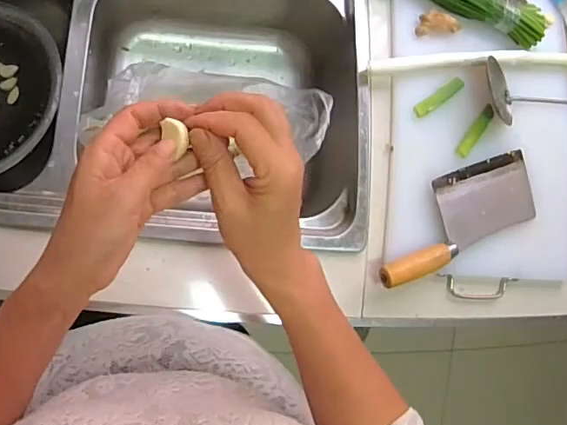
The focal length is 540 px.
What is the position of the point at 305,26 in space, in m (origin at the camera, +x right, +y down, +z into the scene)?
(0.038, -0.267, 0.743)

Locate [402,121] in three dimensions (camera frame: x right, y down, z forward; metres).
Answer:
(0.152, -0.111, 0.656)

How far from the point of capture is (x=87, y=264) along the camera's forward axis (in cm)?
30.8

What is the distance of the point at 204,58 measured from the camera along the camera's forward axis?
791mm

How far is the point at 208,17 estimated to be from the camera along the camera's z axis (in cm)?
76.2

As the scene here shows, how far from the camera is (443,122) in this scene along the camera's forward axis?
0.661m

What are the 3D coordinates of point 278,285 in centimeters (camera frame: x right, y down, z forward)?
(-0.3, 5.0, 37.1)

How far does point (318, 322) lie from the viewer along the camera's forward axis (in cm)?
37.9

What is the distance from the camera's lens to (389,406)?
1.329ft

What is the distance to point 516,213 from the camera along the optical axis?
68.2 centimetres

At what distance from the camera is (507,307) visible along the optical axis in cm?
68.3

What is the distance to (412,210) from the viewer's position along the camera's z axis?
0.641m
